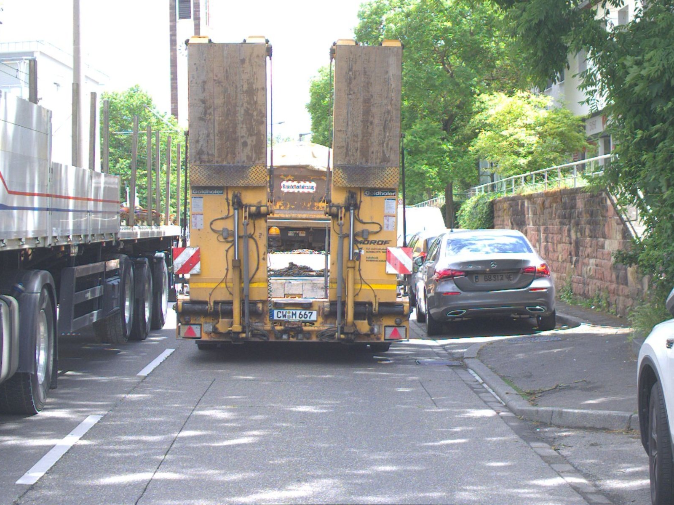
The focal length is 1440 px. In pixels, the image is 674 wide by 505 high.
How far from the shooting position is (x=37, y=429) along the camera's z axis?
35.4ft

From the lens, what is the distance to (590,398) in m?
12.1

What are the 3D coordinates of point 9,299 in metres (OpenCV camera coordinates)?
(-2.42, 0.34, 10.65)

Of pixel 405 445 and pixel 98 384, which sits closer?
pixel 405 445

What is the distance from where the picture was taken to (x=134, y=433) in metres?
10.6

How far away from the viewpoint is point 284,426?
36.6ft

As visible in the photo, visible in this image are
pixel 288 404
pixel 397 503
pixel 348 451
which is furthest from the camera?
pixel 288 404

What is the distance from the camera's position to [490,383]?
566 inches

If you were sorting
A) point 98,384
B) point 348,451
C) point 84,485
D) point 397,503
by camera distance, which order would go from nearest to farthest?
point 397,503
point 84,485
point 348,451
point 98,384

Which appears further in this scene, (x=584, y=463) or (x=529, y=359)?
(x=529, y=359)

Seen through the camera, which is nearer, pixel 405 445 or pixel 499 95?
pixel 405 445

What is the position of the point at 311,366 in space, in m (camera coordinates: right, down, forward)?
(-0.28, 1.25, 15.95)

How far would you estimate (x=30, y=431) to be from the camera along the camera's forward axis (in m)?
10.7

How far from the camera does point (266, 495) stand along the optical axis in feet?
27.3

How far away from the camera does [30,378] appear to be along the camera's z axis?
1121 cm

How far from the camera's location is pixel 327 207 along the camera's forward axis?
26276 millimetres

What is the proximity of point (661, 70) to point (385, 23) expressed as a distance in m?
30.8

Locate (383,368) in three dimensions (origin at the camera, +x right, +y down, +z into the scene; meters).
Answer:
(0.51, 1.26, 15.74)

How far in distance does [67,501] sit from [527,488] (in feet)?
8.78

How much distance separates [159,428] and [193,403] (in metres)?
1.65

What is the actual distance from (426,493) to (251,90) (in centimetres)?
733

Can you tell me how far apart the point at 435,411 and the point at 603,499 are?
12.8ft

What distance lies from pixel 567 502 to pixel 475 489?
582mm
